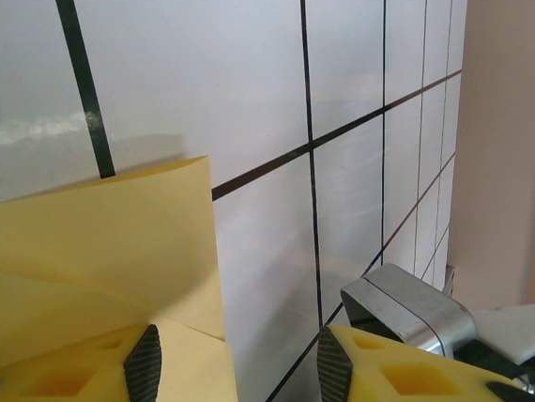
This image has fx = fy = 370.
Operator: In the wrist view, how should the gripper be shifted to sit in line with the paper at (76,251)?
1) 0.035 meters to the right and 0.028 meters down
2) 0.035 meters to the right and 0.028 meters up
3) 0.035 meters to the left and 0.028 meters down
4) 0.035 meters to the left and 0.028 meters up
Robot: 4)
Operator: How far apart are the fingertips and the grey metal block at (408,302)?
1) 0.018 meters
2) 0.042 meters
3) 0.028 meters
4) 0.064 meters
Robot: 4)
